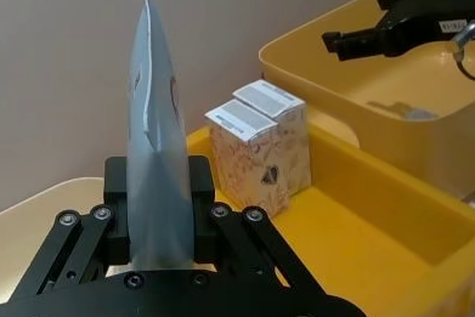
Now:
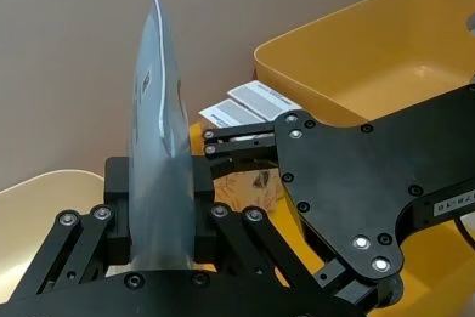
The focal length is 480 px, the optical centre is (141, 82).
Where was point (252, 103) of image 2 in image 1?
[256, 102]
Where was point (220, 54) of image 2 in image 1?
[225, 57]
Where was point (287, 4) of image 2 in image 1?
[289, 3]
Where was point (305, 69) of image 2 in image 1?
[315, 66]
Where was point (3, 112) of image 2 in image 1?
[17, 126]
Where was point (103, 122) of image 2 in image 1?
[115, 130]
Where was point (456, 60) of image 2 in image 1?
out of view
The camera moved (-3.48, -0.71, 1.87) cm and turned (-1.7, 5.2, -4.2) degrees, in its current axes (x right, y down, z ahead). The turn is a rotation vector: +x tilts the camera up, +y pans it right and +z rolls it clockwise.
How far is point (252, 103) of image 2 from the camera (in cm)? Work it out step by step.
In image 1: (256, 102)
Lens distortion: small
With the camera's turn undone = (256, 102) rotated by (1.7, -5.2, 4.2) degrees = (210, 94)
Disparity in x = 210 - 252 = -42 px
Pixels from centre = 210 - 141 = 69 px
Depth = (focal length * move right - pixels from centre * move ahead) / disparity = (480 * (-3.48) - 69 * 1.87) / (-42) = (-1670.4 - 129.03) / (-42) = -1799.43 / (-42) = 42.8 cm
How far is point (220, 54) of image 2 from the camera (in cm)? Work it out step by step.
In image 1: (225, 57)
Lens distortion: small
With the camera's turn undone = (225, 57) rotated by (1.7, -5.2, 4.2) degrees = (183, 48)
Disparity in x = 183 - 220 = -37 px
Pixels from centre = 183 - 141 = 42 px
Depth = (focal length * move right - pixels from centre * move ahead) / disparity = (480 * (-3.48) - 42 * 1.87) / (-37) = (-1670.4 - 78.54) / (-37) = -1748.94 / (-37) = 47.3 cm
